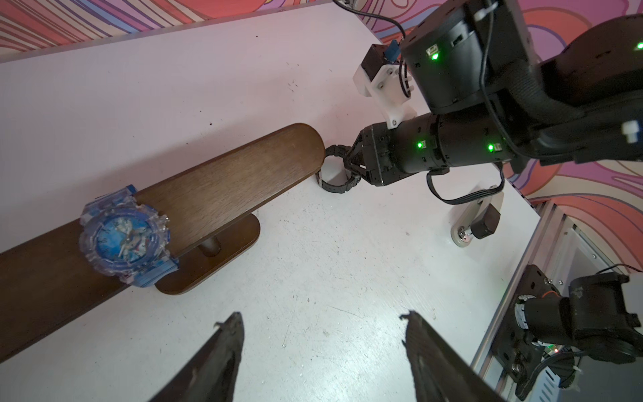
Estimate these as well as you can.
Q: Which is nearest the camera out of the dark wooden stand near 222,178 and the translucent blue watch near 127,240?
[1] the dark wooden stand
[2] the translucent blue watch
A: [2] the translucent blue watch
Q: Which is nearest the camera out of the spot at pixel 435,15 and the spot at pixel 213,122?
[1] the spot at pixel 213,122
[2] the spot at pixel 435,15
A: [2] the spot at pixel 435,15
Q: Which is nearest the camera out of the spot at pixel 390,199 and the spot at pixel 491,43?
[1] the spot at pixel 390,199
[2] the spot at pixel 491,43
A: [2] the spot at pixel 491,43
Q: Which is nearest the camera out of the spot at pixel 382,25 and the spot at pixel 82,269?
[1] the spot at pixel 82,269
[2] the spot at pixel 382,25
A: [1] the spot at pixel 82,269
